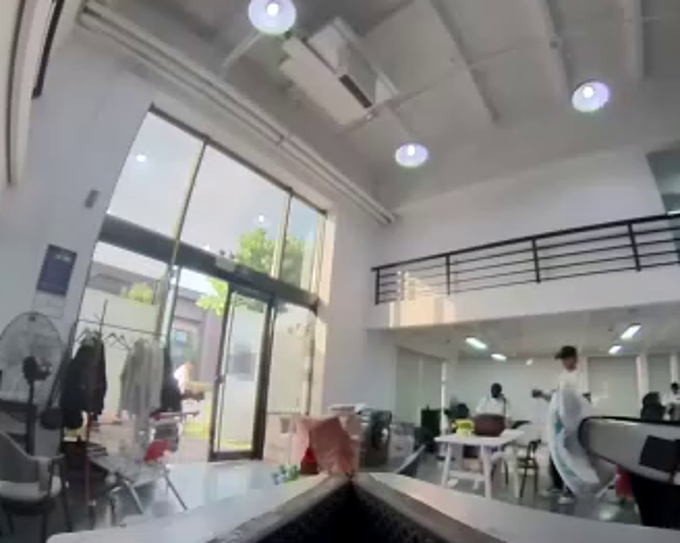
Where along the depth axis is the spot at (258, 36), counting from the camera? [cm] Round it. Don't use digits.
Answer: Three hundred fifty-four centimetres
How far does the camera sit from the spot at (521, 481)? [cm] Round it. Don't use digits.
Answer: Two hundred eighty-one centimetres
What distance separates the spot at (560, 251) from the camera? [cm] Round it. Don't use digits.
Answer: Four hundred thirty centimetres
